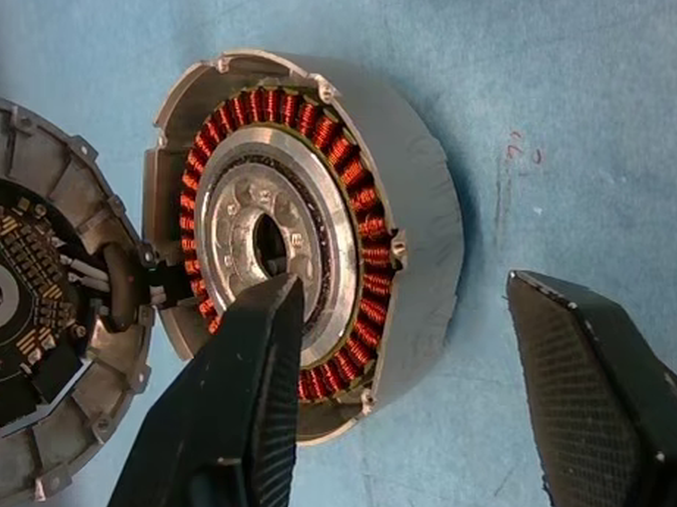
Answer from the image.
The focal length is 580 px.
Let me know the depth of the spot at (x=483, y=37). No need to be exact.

12 centimeters

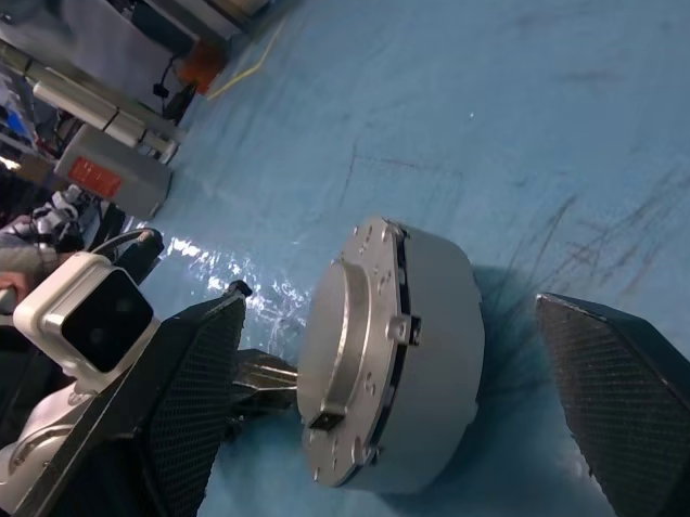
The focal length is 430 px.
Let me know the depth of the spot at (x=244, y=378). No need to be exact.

19 centimeters

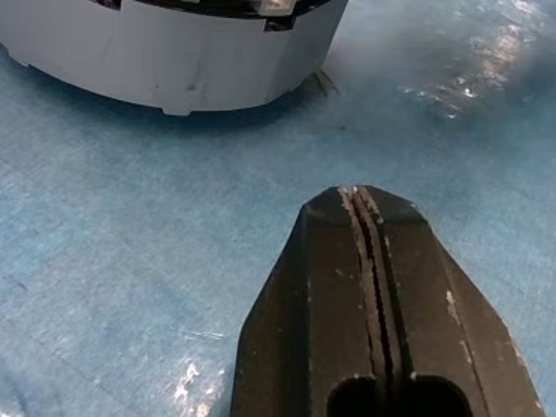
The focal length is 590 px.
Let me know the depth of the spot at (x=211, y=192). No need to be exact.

12 centimeters

